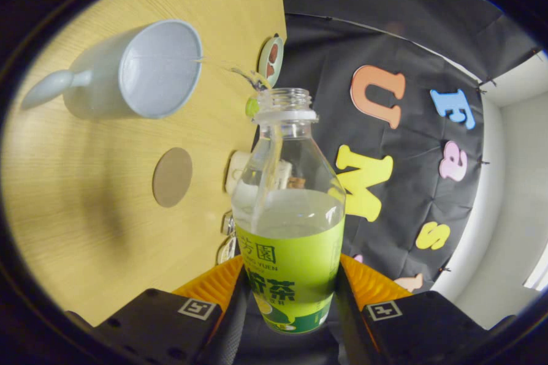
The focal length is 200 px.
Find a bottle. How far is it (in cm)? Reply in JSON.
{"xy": [288, 195], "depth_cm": 9.3}
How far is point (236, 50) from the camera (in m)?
0.412
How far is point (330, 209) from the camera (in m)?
0.095
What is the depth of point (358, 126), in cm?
80.8
